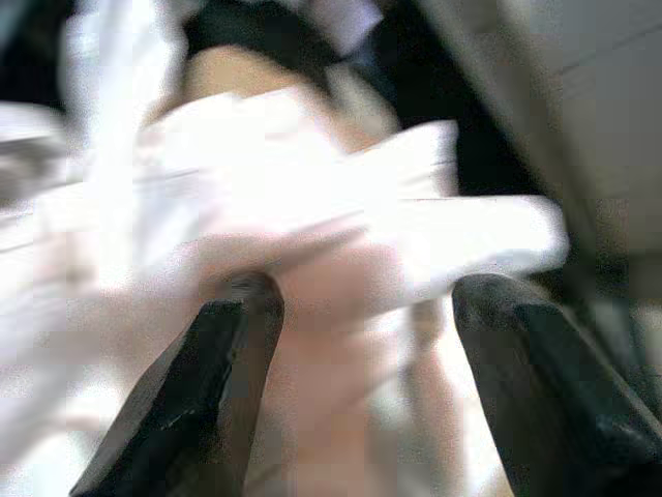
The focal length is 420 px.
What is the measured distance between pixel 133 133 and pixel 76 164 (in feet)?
0.102

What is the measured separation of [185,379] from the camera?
0.065 meters

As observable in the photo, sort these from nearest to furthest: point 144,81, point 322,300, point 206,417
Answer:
point 206,417, point 322,300, point 144,81

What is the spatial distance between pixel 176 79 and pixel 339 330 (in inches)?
4.72

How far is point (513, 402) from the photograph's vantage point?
0.074m

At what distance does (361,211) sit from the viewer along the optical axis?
118 mm

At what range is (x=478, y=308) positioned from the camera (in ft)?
0.298

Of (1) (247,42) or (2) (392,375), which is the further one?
(1) (247,42)

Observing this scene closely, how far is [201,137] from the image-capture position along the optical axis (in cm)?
13.4

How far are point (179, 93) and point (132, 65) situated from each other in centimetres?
2.4

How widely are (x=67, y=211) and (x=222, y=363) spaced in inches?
4.42

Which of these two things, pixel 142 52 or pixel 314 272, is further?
pixel 142 52

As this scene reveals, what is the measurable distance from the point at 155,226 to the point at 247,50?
11.0 cm

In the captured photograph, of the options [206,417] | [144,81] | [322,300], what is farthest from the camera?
[144,81]

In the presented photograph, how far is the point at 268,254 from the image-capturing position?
0.110 meters

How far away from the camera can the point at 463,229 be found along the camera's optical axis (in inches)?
4.52

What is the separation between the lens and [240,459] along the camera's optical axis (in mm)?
72

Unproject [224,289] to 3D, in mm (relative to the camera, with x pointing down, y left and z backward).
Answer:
(8, 23, -88)

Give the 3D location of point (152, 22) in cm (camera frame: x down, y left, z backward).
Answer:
(-9.1, 7.3, -16.6)

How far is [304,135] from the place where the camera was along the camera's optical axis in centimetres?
14.6

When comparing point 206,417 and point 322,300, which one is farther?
point 322,300

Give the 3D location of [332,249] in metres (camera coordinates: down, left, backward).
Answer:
(0.000, 0.001, -0.112)

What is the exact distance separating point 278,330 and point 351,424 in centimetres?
3.5
